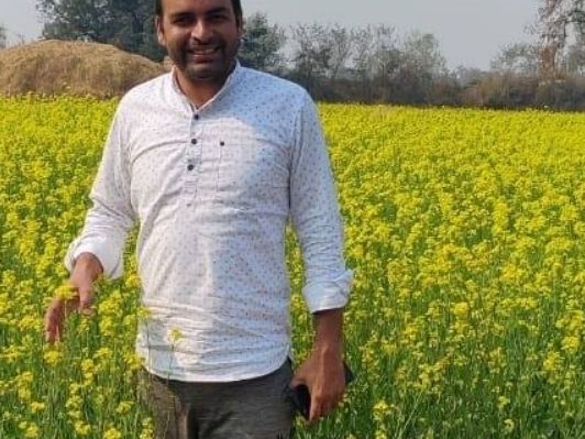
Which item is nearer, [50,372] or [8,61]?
[50,372]

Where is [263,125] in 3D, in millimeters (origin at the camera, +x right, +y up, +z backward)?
(-60, 192, -2384)

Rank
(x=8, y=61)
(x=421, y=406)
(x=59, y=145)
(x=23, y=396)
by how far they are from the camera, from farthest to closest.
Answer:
1. (x=8, y=61)
2. (x=59, y=145)
3. (x=421, y=406)
4. (x=23, y=396)

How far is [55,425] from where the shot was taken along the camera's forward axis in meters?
2.81

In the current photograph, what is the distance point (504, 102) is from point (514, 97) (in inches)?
37.1

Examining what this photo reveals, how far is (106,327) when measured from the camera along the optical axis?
3103mm

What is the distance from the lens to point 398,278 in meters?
4.52

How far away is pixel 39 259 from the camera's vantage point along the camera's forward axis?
15.9 feet

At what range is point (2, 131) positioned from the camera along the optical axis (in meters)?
11.5

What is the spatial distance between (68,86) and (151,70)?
1.57 metres

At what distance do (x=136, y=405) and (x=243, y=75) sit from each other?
0.82m

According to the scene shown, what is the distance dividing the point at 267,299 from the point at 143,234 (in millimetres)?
328

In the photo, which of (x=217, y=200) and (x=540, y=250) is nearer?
(x=217, y=200)

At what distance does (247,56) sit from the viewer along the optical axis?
36.0 m

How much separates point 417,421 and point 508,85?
31774 mm

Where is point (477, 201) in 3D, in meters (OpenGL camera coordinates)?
(1.51, 0.14, -9.54)

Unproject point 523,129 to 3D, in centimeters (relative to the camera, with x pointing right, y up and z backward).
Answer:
(352, 137, -1785)

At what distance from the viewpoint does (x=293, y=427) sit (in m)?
2.63

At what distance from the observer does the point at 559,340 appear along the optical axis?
4445mm

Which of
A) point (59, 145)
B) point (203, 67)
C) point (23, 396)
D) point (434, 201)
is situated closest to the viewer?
point (203, 67)

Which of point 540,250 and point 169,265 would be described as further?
point 540,250

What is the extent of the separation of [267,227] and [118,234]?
1.37 feet

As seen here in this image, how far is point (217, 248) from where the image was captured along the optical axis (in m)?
2.40
